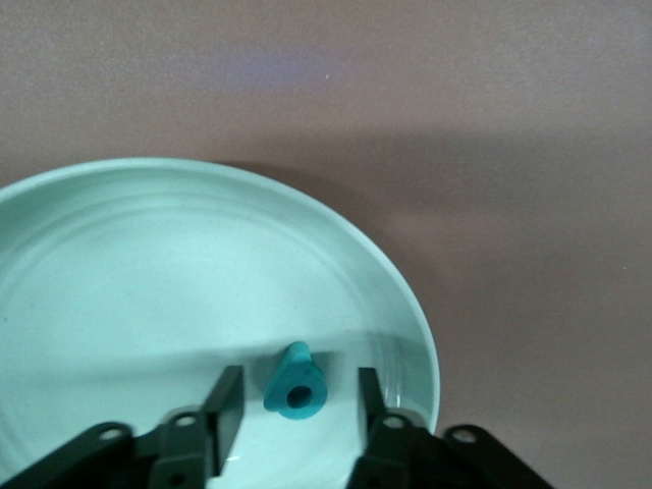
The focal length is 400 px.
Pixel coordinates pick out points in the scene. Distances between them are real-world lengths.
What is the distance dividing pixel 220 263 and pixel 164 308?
0.097 ft

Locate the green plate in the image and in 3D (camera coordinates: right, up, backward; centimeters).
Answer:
(153,266), at (-6.7, -0.8, -15.0)

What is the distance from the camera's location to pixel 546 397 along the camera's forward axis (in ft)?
0.64

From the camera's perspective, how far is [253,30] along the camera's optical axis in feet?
0.43

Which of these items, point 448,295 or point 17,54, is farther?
point 448,295

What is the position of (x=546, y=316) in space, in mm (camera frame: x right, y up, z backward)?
(100, -32, -180)

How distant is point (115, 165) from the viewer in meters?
0.12

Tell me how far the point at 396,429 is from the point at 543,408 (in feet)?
0.42

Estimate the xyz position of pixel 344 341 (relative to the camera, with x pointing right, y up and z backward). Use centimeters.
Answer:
(0.7, -4.1, -16.8)

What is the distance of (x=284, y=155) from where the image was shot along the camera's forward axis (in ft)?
0.48

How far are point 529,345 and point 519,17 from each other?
0.456ft

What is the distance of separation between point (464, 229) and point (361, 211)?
0.04 m

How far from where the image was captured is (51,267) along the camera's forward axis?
0.14 metres

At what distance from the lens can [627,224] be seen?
170 millimetres

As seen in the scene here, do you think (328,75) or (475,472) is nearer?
(475,472)

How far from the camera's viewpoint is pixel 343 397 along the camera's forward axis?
176mm

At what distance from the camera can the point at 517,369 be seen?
188 mm

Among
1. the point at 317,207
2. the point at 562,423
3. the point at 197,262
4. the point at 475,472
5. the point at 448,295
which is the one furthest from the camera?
the point at 562,423
